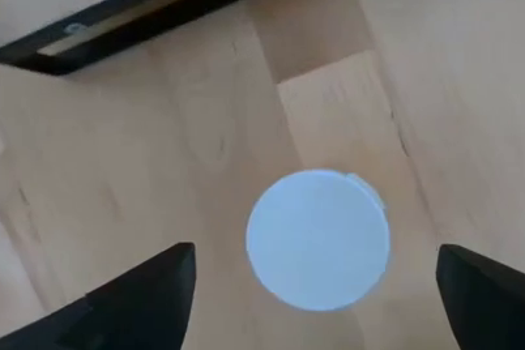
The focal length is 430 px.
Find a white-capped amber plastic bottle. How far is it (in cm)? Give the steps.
Pixel: (319, 240)
Opposite edges: (246, 240), (389, 240)
Span in the image = 389 - 246 = 143 px
Physical span ≈ 4.5 cm
Depth = focal length * physical span / span in the image = 430 * 4.5 / 143 = 13.5 cm
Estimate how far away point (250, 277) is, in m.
0.210
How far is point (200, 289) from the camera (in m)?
0.214
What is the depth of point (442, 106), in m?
0.189
